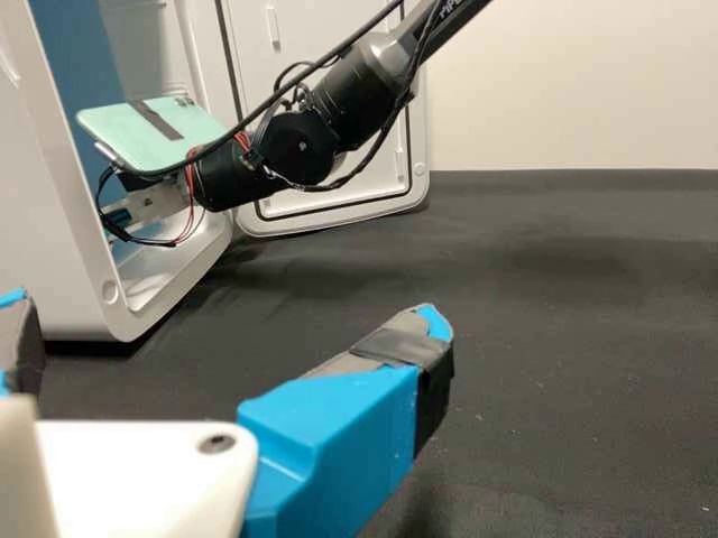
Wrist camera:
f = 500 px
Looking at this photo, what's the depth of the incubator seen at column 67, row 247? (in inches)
14.5 in
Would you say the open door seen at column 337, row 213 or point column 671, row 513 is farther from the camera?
the open door seen at column 337, row 213
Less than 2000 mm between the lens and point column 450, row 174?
yes
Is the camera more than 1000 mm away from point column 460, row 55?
no
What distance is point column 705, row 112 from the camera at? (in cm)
72.2 cm
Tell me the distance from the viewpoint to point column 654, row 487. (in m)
0.264 m
